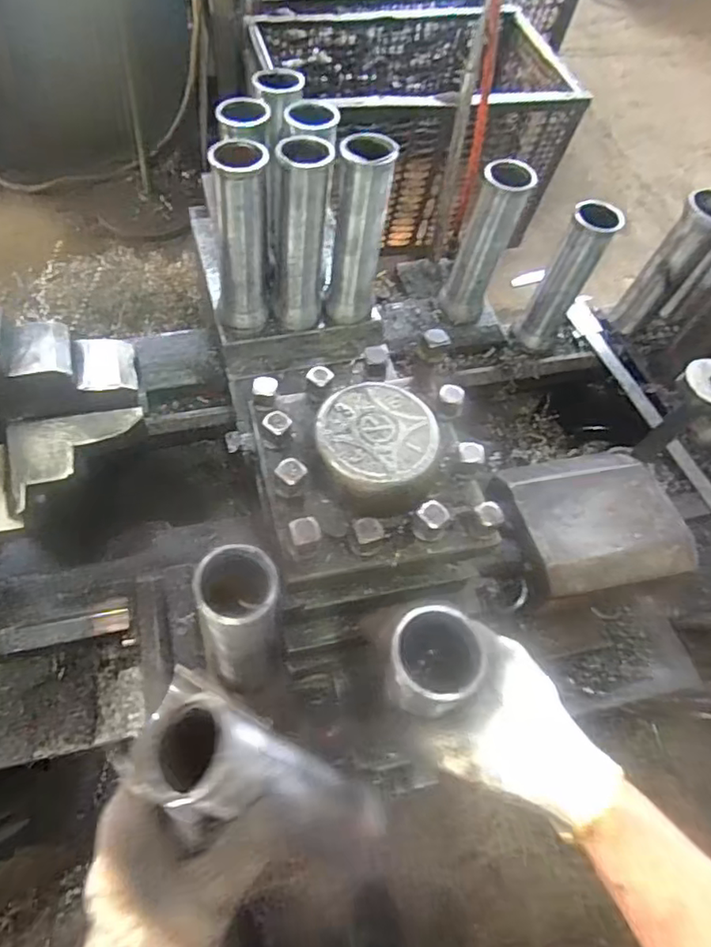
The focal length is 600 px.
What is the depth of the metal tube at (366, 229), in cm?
61.0
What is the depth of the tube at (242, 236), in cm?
59.5
